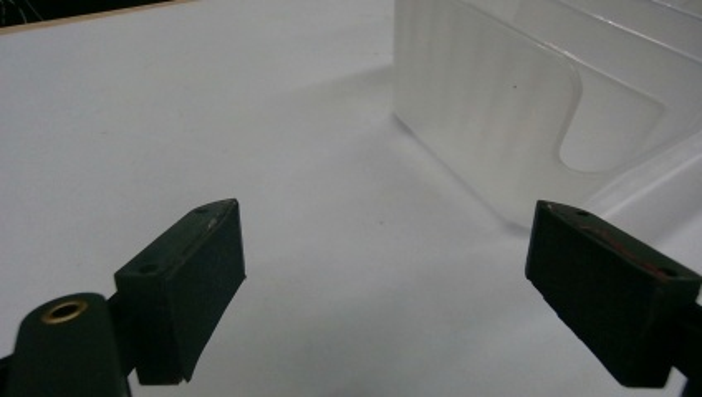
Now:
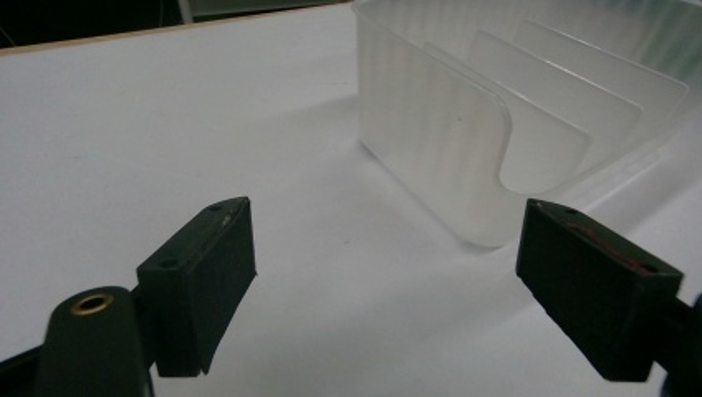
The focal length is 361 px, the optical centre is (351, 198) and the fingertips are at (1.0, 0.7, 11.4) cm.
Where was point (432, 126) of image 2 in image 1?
[480, 96]
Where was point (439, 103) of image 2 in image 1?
[490, 69]
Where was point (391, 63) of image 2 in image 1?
[435, 26]
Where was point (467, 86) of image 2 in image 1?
[528, 48]
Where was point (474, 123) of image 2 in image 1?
[533, 90]
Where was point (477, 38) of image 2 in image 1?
out of view
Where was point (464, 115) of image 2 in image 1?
[521, 81]
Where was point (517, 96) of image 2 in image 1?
[574, 60]
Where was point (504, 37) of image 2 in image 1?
out of view
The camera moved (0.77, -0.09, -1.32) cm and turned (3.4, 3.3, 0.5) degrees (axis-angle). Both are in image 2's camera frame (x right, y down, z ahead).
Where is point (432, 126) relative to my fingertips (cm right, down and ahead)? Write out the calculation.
Match in image 1: (480, 96)
Lens distortion: small
Corrected for the turn = (480, 96) rotated by (-3.4, -3.3, -0.5) degrees = (455, 119)
Shift in x = 455 - 432 = 23 px
Pixels from centre = 455 - 351 = 104 px
Depth = (focal length * move right - pixels from centre * move ahead) / shift = (361 * 0.77 - 104 * (-1.32)) / 23 = (277.97 - (-137.28)) / 23 = 415.25 / 23 = 18.1 cm
Right of the camera = (x - centre x) * depth / focal length = (432 - 351) * 18.1 / 361 = 4.1 cm
Down from the camera = (y - centre y) * depth / focal length = (126 - 198) * 18.1 / 361 = -3.6 cm
From the fingertips = (right, down, depth) - fingertips = (4.1, -3.6, 18.1) - (1.0, 0.7, 11.4) = (3.1, -4.3, 6.7) cm
If I closed now, would that point be between the fingertips? no
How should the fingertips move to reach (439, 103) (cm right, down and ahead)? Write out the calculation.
Match in image 1: (490, 69)
Lens distortion: small
Corrected for the turn = (490, 69) rotated by (-3.4, -3.3, -0.5) degrees = (463, 94)
Shift in x = 463 - 439 = 24 px
Pixels from centre = 463 - 351 = 112 px
Depth = (focal length * move right - pixels from centre * move ahead) / shift = (361 * 0.77 - 112 * (-1.32)) / 24 = (277.97 - (-147.84)) / 24 = 425.81 / 24 = 17.7 cm
Right of the camera = (x - centre x) * depth / focal length = (439 - 351) * 17.7 / 361 = 4.3 cm
Down from the camera = (y - centre y) * depth / focal length = (103 - 198) * 17.7 / 361 = -4.7 cm
From the fingertips = (right, down, depth) - fingertips = (4.3, -4.7, 17.7) - (1.0, 0.7, 11.4) = (3.3, -5.4, 6.3) cm
If I closed now, would that point be between the fingertips? no
